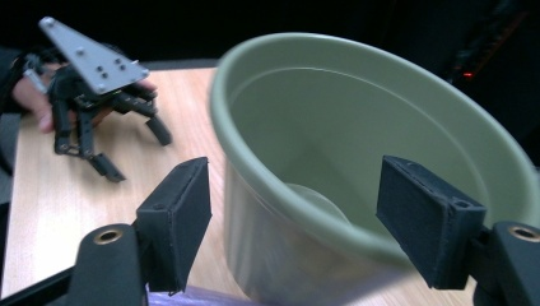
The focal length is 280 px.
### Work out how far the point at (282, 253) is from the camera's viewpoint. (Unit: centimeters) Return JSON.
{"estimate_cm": 16.7}

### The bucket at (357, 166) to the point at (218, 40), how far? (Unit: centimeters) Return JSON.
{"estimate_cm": 128.3}

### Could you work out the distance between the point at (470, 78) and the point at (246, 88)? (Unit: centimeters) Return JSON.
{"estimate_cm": 211.2}

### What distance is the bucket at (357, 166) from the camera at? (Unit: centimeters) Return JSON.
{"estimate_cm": 32.0}

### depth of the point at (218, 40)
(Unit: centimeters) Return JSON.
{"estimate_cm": 140.3}

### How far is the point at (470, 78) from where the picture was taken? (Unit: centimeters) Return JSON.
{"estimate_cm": 180.1}

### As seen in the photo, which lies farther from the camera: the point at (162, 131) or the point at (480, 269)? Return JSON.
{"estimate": "point at (162, 131)"}

